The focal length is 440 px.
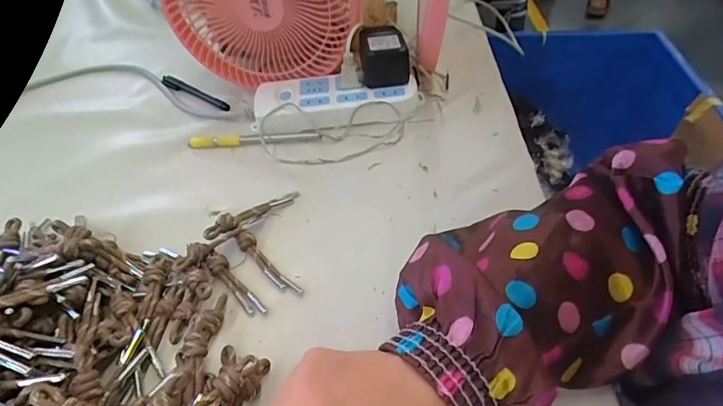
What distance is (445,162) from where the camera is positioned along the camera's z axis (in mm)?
444

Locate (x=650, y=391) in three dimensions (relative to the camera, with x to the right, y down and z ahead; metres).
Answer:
(0.181, 0.118, 0.274)

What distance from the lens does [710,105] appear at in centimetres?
95.7

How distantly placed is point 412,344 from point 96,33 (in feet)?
2.71

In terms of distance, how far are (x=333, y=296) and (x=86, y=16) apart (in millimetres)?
764

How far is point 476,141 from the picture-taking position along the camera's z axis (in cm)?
47.1

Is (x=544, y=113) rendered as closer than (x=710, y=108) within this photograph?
No

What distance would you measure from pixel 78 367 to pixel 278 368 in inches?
4.89

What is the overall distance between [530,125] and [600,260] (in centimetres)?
101.7

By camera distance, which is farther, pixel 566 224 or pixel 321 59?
pixel 321 59

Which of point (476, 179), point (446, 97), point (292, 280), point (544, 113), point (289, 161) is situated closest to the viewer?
point (292, 280)

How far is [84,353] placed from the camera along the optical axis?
27.8cm

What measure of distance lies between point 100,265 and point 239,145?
19.2cm

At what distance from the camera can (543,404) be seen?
8.46 inches

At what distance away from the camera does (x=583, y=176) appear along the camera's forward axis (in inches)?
12.79

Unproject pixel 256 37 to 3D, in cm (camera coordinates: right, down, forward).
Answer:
(-12.4, -19.5, 51.9)

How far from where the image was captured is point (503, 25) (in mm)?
938

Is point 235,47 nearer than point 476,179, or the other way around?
point 476,179

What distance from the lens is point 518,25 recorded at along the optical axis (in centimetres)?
160.3

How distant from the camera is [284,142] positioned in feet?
1.59

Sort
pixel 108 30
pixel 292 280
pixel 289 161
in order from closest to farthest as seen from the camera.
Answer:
pixel 292 280 → pixel 289 161 → pixel 108 30

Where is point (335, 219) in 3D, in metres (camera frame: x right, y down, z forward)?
(-0.024, 0.015, 0.408)

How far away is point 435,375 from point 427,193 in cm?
22.9
